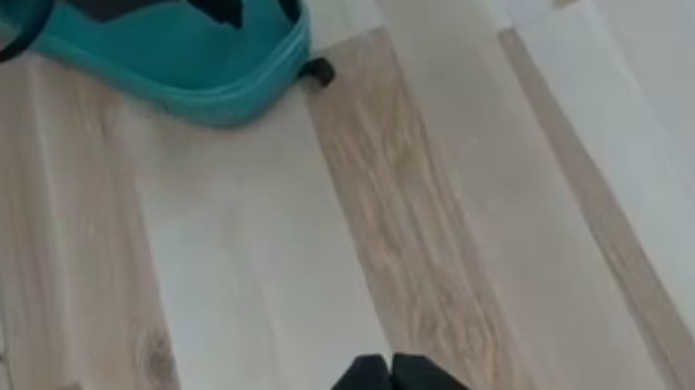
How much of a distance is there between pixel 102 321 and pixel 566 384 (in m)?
0.196

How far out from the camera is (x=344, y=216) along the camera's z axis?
1.025 ft

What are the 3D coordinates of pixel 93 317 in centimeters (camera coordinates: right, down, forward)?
(-11.3, 5.4, 31.6)

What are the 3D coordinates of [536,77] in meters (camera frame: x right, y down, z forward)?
(0.082, -0.050, 0.321)

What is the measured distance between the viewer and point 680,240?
0.922 feet

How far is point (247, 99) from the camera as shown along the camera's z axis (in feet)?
1.080

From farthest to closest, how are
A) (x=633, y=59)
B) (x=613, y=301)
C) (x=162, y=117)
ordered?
(x=162, y=117) > (x=633, y=59) > (x=613, y=301)

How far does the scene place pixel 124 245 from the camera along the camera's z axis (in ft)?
1.074

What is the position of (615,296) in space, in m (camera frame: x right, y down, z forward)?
(0.102, 0.039, 0.277)

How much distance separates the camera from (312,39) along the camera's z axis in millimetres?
353

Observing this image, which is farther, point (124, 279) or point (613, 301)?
point (124, 279)

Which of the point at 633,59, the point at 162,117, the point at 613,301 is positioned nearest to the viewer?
the point at 613,301

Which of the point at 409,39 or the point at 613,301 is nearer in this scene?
the point at 613,301

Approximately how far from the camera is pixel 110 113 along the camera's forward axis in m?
0.359

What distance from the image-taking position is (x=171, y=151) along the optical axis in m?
0.343

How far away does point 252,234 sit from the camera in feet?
1.041

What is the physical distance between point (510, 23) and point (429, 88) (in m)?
0.047

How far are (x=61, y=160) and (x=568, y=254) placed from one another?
240 millimetres

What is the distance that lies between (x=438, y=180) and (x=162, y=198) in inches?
4.95

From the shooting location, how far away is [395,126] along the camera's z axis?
32.5 centimetres

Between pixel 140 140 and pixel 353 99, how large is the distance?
4.10 inches

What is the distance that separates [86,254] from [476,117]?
186 millimetres

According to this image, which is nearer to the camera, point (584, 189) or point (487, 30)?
point (584, 189)
